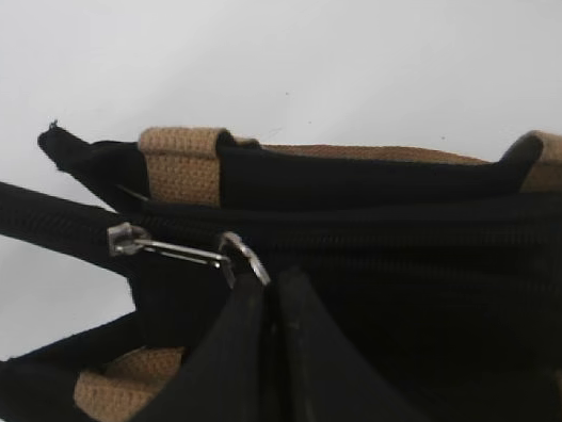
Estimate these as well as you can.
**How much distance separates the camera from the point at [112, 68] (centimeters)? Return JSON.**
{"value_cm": 46.0}

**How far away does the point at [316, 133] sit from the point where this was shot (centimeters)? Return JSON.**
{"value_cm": 39.0}

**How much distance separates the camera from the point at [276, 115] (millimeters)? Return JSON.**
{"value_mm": 404}

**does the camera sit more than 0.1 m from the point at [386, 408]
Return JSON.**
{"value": false}

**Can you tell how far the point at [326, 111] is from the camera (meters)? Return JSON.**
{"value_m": 0.397}

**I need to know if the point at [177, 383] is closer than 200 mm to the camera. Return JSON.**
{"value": true}

